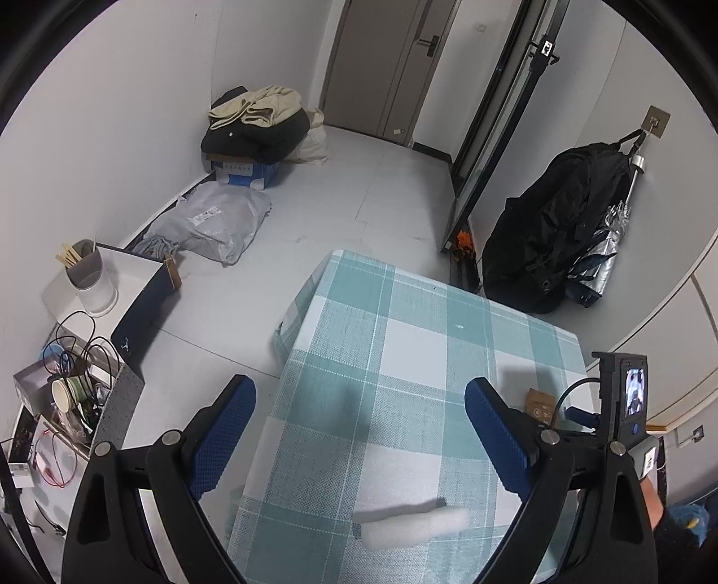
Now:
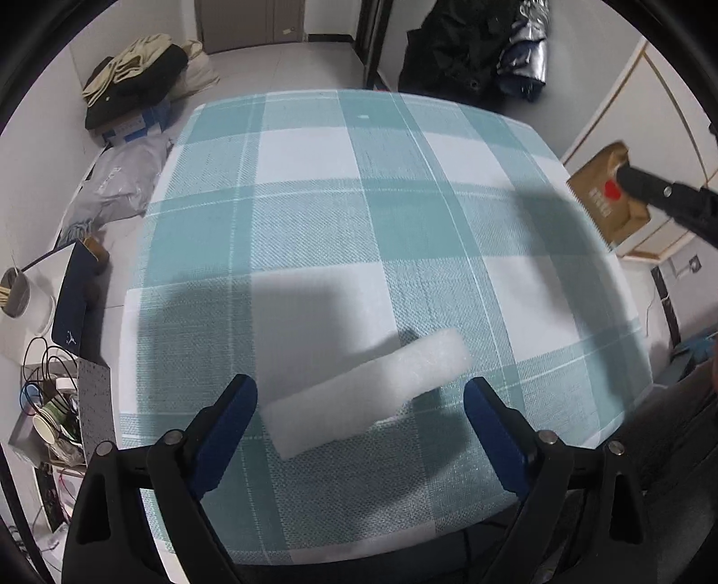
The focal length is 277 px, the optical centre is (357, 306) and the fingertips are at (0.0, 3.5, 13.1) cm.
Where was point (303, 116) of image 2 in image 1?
[418, 311]
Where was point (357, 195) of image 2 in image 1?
[440, 405]
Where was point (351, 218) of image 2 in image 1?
[432, 422]
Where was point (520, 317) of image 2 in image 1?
[506, 501]
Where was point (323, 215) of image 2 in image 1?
[417, 416]
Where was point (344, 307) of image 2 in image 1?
[413, 477]
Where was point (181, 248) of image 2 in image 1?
[319, 404]
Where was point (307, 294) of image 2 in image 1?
[396, 465]
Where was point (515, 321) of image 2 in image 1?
[502, 503]
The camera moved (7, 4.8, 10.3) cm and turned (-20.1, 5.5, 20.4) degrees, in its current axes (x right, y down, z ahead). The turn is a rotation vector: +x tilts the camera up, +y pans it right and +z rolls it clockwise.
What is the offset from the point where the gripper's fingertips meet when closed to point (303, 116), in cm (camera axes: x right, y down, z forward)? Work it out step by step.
In image 1: (418, 311)
Lens distortion: too large to triangulate
Depth by eye ≈ 20.3 cm
Right of the camera ≈ -4.9 cm
Down from the camera ≈ -17.1 cm
From the fingertips = (right, down, depth) − fingertips = (-4.9, -17.1, 20.3) − (0.0, 3.5, 13.1) = (-4.9, -20.6, 7.2) cm
Would the fingertips close on that exact spot? no
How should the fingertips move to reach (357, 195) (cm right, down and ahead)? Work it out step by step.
In image 1: (440, 405)
Lens distortion: too large to triangulate
Depth by eye ≈ 17.3 cm
Right of the camera ≈ 0.0 cm
Down from the camera ≈ -7.3 cm
From the fingertips = (right, down, depth) − fingertips = (0.0, -7.3, 17.3) − (0.0, 3.5, 13.1) = (0.0, -10.8, 4.2) cm
Would the fingertips close on that exact spot? no
